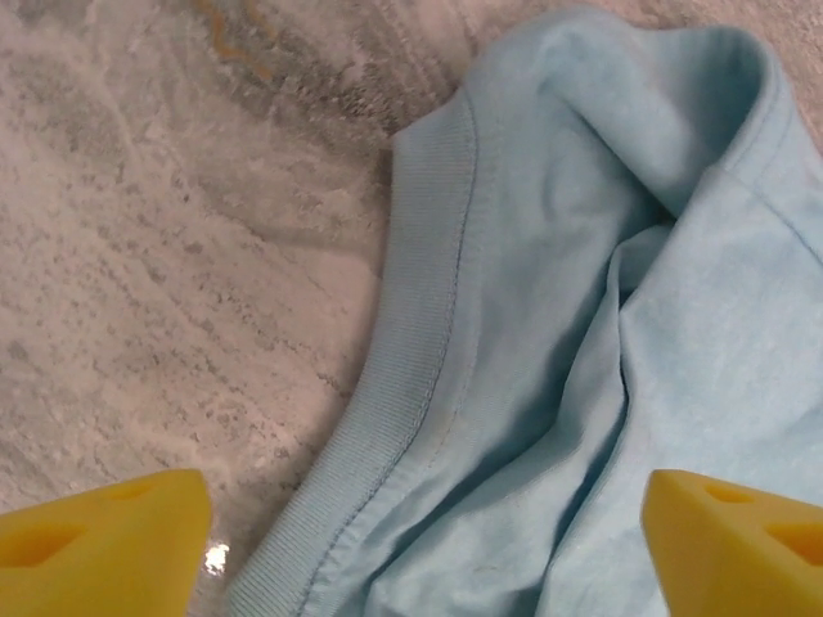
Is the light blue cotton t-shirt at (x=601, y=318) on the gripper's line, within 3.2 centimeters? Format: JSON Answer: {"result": false}
